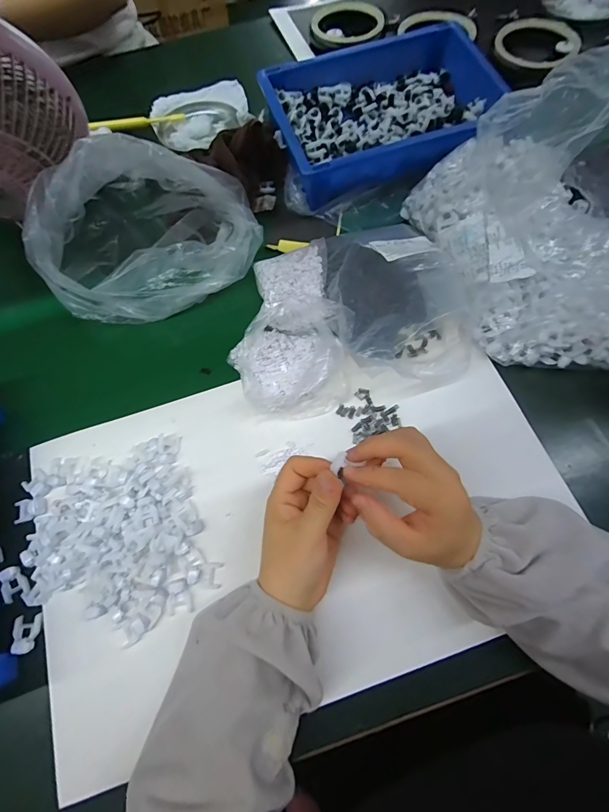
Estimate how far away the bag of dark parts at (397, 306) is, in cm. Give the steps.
Opposite edges: (403, 225), (403, 377)
True size: about 16.5 cm
Apparent size = 377 - 225 = 152 px
Focal length: about 370 px
Distance = focal length * true size / apparent size = 370 * 16.5 / 152 = 40.2 cm
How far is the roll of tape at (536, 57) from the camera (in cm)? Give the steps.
Opposite edges: (492, 47), (581, 47)
True size: about 14.1 cm
Apparent size = 581 - 492 = 89 px
Distance = focal length * true size / apparent size = 370 * 14.1 / 89 = 58.6 cm
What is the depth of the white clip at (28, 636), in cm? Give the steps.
Opposite edges: (22, 615), (18, 656)
True size: about 3.7 cm
Apparent size = sqrt((22 - 18)^2 + (656 - 615)^2) = 41 px
Distance = focal length * true size / apparent size = 370 * 3.7 / 41 = 33.4 cm
